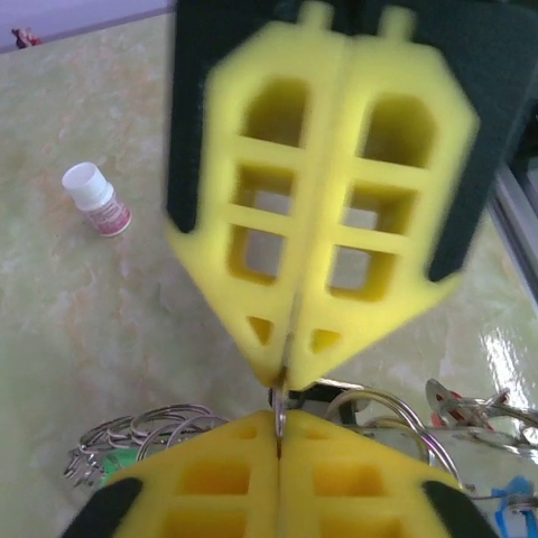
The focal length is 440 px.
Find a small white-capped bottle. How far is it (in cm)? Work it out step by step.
Location: (93, 195)
Edges: (71, 167), (122, 230)
Size in the image = sqrt((122 - 71)^2 + (230 - 167)^2) = 81 px
Physical size: about 5.6 cm
Depth = focal length * physical size / size in the image = 440 * 5.6 / 81 = 30.4 cm
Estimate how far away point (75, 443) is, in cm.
24.2
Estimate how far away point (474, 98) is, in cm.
6.1
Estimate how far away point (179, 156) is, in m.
0.069
